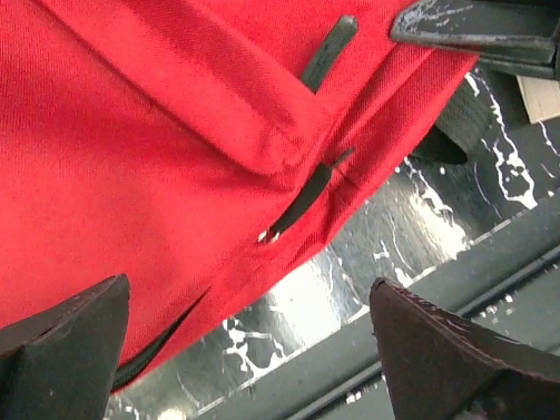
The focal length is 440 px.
[INFO] the spot at x=385, y=306 distance from viewpoint: 13.6 cm
[INFO] the spot at x=371, y=39 distance from viewpoint: 23.4 cm
[INFO] the spot at x=458, y=410 distance from viewpoint: 8.6 cm
[INFO] the spot at x=247, y=240 distance from viewpoint: 22.7 cm
[INFO] the spot at x=391, y=371 distance from viewpoint: 12.8 cm
[INFO] the spot at x=186, y=400 distance from viewpoint: 26.0 cm
[INFO] distance between the spot at x=458, y=410 and the spot at x=55, y=166: 19.9 cm
